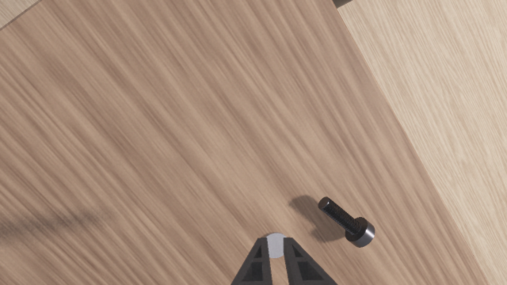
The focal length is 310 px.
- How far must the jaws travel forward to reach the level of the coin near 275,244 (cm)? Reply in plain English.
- I'd say 6.6 cm.
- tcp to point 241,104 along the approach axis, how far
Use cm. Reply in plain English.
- Roughly 6.1 cm.
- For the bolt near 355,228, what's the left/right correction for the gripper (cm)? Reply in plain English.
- That's 5.8 cm right.
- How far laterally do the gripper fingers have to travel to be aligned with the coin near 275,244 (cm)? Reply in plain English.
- My estimate is 0.6 cm right.
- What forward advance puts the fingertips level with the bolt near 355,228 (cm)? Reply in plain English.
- It's 6.0 cm.
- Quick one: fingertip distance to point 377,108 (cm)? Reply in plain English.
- Distance is 11.7 cm.
